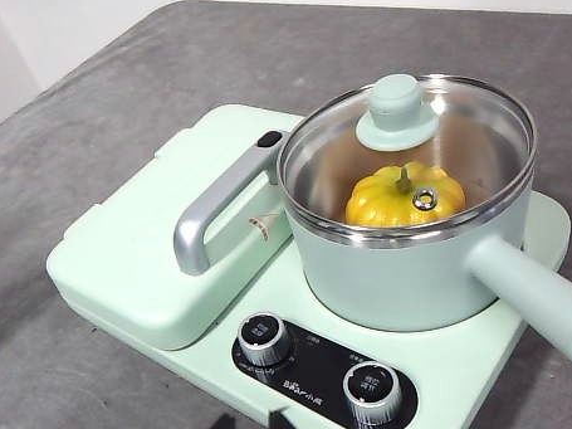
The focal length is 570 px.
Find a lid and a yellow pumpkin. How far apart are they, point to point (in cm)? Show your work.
Lid: pixel (458, 125), depth ≈ 37.7 cm
Yellow pumpkin: pixel (410, 194), depth ≈ 36.0 cm
Gap across the image ≈ 6.1 cm
Depth gap = 37.7 - 36.0 = 1.7 cm
Distance = √(gap across the image² + depth gap²) = √(6.1² + 1.7²) = 6.3 cm
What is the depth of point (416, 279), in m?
0.336
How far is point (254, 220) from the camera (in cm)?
43.5
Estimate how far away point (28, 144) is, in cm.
81.2
